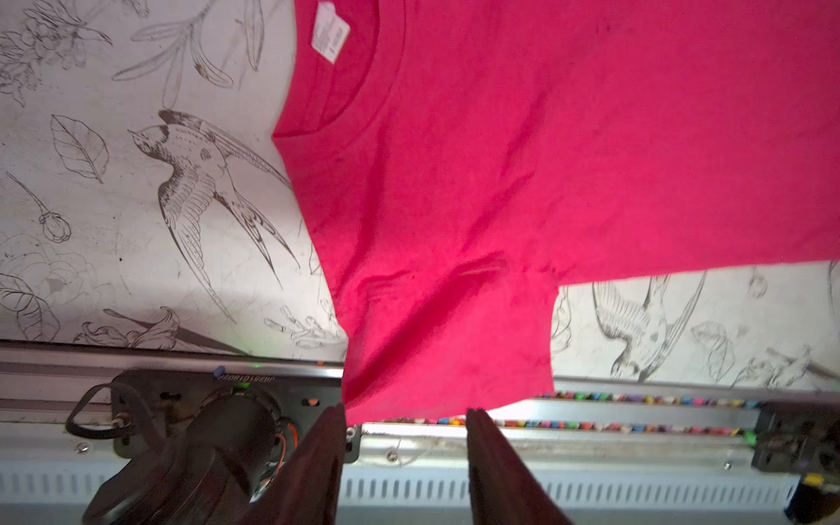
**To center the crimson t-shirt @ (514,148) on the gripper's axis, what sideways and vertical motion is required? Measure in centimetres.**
8.7 centimetres to the right; 5.4 centimetres up

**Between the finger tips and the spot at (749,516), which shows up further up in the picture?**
the finger tips

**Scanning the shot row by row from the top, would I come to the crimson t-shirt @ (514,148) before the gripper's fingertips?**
yes

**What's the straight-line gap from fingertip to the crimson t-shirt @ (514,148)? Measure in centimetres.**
about 21.3 centimetres

